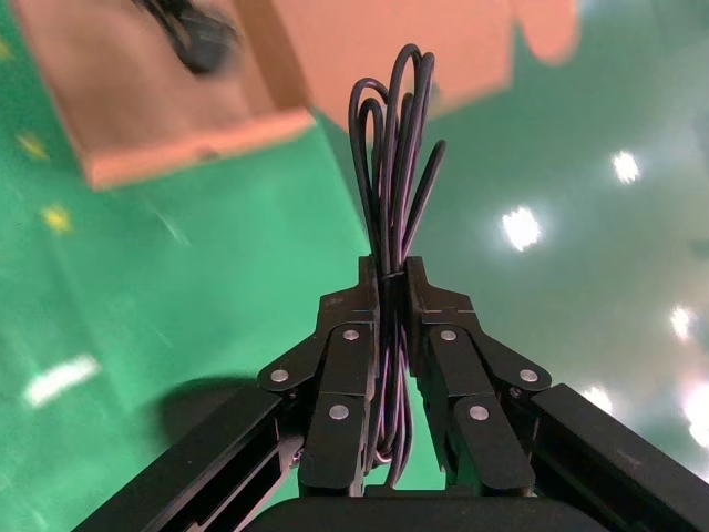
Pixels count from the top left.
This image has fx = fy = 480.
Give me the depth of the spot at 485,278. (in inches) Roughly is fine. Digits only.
22
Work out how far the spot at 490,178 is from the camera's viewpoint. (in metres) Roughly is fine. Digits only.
0.60
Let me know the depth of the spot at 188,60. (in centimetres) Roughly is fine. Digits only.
41
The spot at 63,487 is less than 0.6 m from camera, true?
yes
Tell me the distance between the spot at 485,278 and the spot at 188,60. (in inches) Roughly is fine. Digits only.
15
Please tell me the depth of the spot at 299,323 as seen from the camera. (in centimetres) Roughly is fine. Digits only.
43
